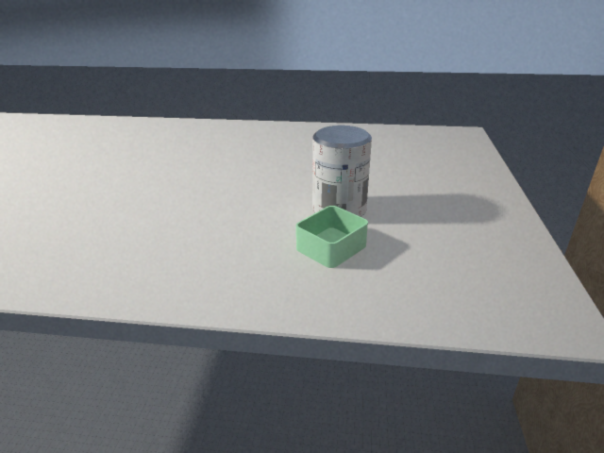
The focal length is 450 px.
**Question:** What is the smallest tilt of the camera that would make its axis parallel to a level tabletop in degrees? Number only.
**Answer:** 32

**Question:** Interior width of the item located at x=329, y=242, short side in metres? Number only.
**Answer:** 0.06

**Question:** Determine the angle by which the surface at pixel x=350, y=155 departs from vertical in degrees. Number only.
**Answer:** 0

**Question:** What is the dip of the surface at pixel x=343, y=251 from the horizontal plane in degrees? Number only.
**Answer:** 90

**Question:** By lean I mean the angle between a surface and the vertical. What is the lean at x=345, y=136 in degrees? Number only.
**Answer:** 90

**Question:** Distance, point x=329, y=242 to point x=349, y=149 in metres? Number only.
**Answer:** 0.11

